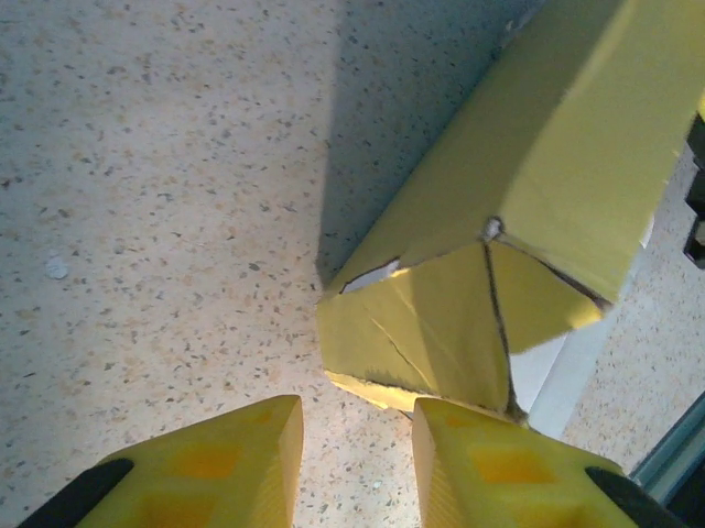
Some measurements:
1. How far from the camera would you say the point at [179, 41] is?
It's 17.4 centimetres away.
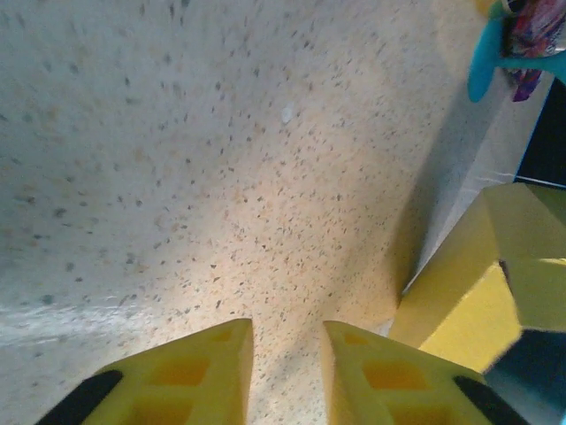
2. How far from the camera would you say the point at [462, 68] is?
It's 29.9 centimetres away.
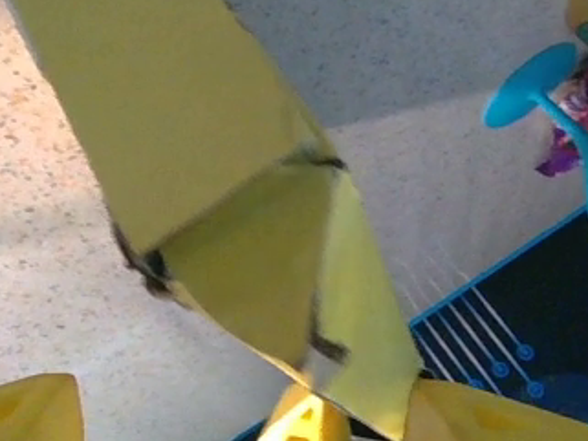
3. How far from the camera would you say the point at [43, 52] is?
It's 11.1 centimetres away.
